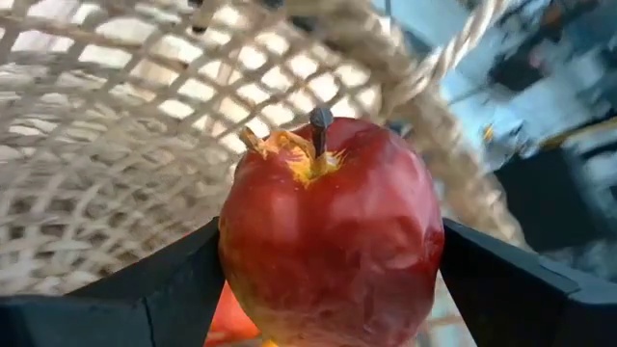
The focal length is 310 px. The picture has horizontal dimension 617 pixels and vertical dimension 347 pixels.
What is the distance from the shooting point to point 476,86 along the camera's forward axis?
8.901 feet

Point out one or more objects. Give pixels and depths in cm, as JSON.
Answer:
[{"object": "apple", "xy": [331, 231], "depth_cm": 7.5}]

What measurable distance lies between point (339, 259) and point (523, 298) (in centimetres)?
4.1

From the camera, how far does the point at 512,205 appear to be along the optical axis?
73.50 inches

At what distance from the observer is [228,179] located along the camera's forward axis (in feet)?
0.856

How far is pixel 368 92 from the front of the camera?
18.5 centimetres

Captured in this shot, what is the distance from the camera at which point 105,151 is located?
0.712 feet

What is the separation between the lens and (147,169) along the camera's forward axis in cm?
23.7

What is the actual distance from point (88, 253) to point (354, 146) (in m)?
0.204

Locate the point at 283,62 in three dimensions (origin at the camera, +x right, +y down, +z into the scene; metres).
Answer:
(-0.013, -0.069, 0.190)

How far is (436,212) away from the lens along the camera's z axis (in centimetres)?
8.6

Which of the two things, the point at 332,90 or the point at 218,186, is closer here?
the point at 332,90

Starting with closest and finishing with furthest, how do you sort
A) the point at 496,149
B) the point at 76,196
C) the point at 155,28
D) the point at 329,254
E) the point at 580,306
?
the point at 580,306, the point at 329,254, the point at 155,28, the point at 76,196, the point at 496,149

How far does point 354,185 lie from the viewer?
0.255 ft

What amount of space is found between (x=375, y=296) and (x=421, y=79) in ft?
0.391

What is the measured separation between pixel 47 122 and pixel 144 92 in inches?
2.30

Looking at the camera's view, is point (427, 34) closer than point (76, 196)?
No

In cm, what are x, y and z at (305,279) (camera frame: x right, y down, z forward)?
(0.0, 2.6, 7.9)
